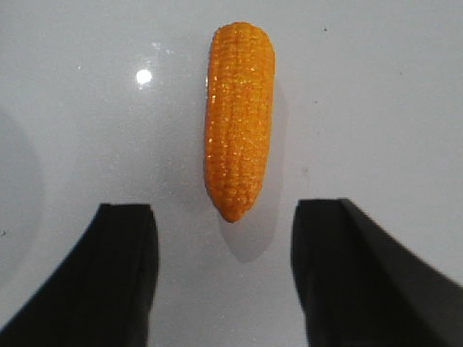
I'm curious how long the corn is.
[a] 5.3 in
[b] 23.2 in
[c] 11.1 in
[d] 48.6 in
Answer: [a] 5.3 in
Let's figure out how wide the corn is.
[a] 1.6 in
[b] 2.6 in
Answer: [a] 1.6 in
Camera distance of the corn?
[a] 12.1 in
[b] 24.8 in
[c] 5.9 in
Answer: [a] 12.1 in
